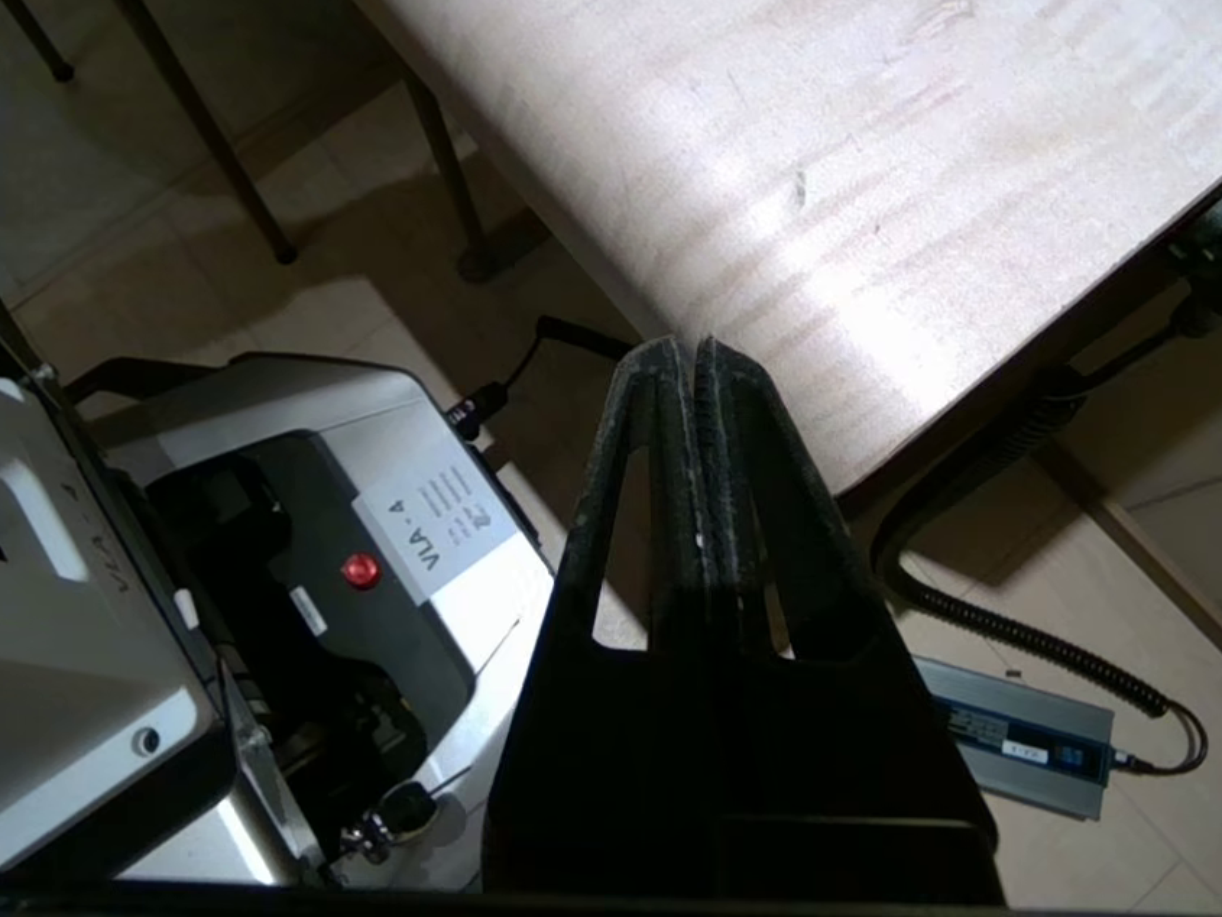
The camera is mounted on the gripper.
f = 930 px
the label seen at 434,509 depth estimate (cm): 74.7
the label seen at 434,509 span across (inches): 3.6
